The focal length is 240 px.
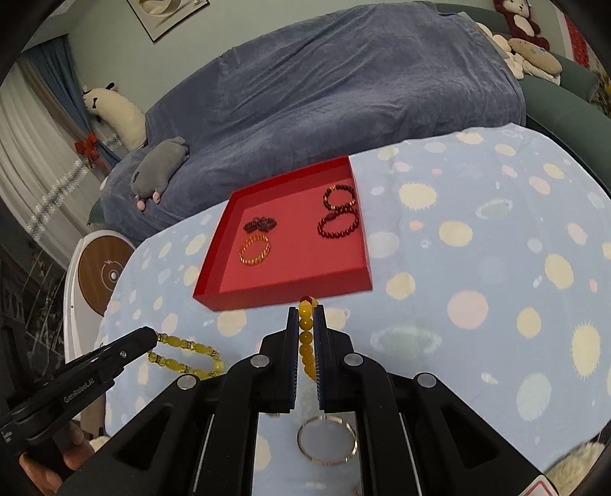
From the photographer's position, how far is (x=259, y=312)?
0.309 m

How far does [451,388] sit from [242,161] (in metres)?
0.970

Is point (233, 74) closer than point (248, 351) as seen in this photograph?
No

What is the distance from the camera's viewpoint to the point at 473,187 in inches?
11.52

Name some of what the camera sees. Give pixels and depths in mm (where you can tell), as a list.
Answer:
- orange bead bracelet [305, 340]
- silver bangle [327, 440]
- blue planet-print cloth [477, 267]: 225 mm

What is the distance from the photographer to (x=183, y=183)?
984 millimetres

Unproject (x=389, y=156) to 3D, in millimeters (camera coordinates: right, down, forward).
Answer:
(161, -196, 413)

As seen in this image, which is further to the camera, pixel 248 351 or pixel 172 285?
pixel 172 285

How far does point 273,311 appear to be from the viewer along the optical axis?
301mm

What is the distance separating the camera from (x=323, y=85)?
93.2cm

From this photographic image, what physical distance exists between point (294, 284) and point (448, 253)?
0.190 m

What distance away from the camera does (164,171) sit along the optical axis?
3.388 ft

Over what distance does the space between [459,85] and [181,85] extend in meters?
1.593

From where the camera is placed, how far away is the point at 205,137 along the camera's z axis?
120.3 centimetres

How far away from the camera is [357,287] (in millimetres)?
263

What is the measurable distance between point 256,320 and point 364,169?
0.328m

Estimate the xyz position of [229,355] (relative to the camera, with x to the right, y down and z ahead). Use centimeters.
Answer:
(-10.2, 13.1, 28.2)

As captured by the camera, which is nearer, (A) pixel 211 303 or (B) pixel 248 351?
(B) pixel 248 351
